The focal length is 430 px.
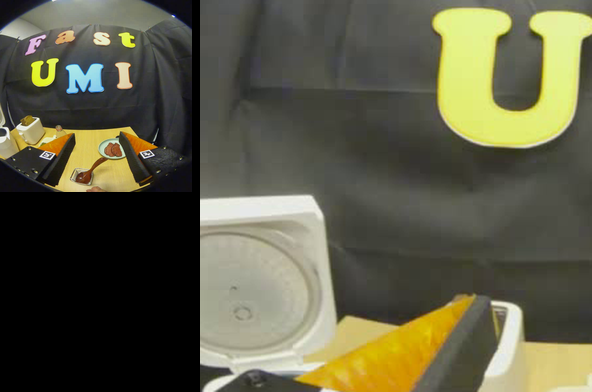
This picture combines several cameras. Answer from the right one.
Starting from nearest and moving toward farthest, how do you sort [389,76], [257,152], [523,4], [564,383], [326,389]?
[326,389] < [564,383] < [523,4] < [389,76] < [257,152]

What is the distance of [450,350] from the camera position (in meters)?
0.13

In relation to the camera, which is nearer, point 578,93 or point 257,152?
point 578,93

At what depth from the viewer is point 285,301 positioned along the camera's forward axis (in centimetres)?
52.8

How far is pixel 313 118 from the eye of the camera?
968mm

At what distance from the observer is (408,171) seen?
909mm

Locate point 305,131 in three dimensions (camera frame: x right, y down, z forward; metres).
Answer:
(-0.221, -0.156, 0.980)

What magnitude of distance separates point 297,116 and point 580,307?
802 millimetres

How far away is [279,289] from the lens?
519 mm

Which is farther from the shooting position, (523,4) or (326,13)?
(326,13)

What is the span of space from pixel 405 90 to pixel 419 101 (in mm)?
41

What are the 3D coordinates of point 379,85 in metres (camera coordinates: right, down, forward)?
(-0.045, -0.266, 0.903)

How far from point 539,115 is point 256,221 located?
1.972ft

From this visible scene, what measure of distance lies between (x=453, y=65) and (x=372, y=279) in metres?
0.58

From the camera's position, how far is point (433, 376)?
11.2 cm

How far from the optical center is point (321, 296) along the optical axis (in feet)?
1.79

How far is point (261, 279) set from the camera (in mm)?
501

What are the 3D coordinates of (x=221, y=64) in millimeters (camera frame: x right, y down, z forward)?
(-464, -319, 950)

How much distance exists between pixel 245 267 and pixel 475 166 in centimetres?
54.1

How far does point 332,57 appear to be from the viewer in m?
0.93

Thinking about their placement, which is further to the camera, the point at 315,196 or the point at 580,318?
the point at 315,196

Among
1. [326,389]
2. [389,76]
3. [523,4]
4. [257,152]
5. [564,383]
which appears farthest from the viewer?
[257,152]

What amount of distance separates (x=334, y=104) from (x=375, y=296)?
0.50m
